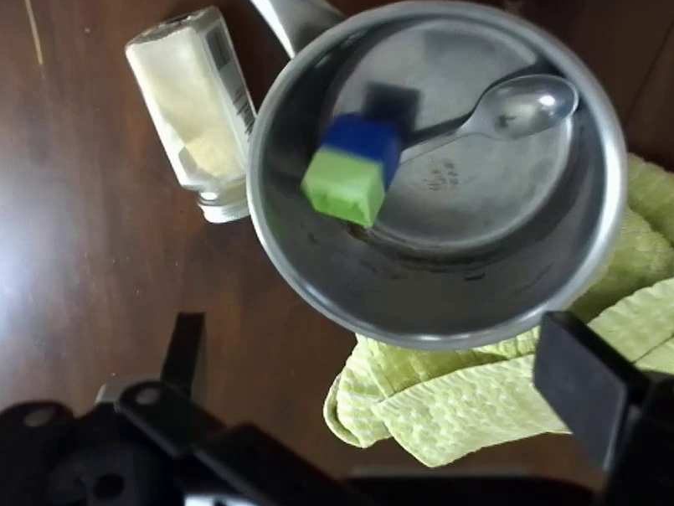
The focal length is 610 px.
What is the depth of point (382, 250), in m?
0.334
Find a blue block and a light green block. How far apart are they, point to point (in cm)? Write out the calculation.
Blue block: pixel (363, 141), depth ~ 29.0 cm
Light green block: pixel (345, 185), depth ~ 28.5 cm
Offset across the image ~ 2.3 cm
Depth offset = 29.0 - 28.5 = 0.5 cm
Distance = sqrt(offset across the image**2 + depth offset**2) = sqrt(2.3**2 + 0.5**2) = 2.4 cm
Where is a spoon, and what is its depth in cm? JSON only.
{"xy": [522, 107], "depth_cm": 25.8}
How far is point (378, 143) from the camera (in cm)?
28.9
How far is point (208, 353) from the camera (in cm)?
48.0
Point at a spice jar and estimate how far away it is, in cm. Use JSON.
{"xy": [195, 107], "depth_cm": 31.5}
